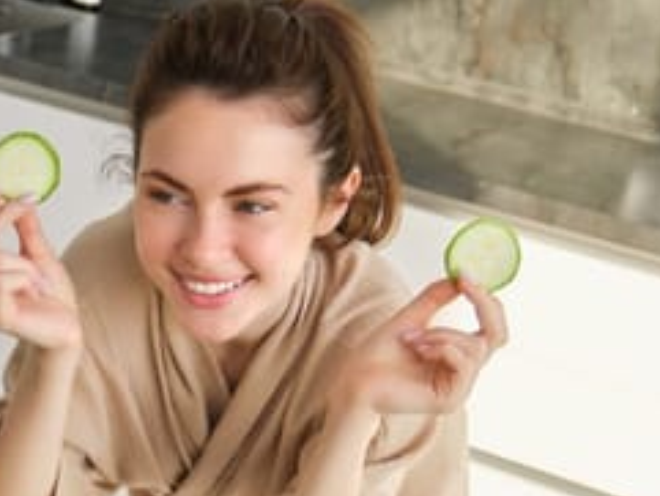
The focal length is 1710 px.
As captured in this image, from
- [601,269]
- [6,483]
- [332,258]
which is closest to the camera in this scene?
[6,483]

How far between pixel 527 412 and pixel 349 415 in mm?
1252

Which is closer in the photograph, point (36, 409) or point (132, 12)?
point (36, 409)

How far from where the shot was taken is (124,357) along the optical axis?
1430 millimetres

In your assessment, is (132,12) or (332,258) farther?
(132,12)

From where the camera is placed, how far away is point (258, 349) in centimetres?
144

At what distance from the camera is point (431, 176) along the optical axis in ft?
8.19

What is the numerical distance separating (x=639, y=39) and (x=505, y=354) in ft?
2.15

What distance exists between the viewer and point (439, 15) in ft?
9.78

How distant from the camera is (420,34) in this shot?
118 inches

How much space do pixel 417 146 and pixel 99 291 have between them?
1255 mm

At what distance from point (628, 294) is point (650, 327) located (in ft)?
0.17

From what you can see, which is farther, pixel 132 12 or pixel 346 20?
pixel 132 12

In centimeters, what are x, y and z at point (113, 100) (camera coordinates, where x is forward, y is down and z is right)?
(263, -23, -33)

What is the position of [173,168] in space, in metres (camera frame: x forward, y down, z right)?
(1.29, -0.06, -0.12)

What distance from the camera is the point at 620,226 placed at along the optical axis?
2.37 meters

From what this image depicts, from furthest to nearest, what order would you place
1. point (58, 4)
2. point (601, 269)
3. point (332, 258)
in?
point (58, 4) > point (601, 269) > point (332, 258)

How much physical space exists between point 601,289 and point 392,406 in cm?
120

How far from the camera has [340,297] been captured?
1446mm

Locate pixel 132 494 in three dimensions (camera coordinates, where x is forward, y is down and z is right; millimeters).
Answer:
(1505, 219, -174)

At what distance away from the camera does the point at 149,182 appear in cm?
131

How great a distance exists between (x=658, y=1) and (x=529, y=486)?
828 millimetres

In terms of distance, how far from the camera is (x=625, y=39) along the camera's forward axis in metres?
2.86
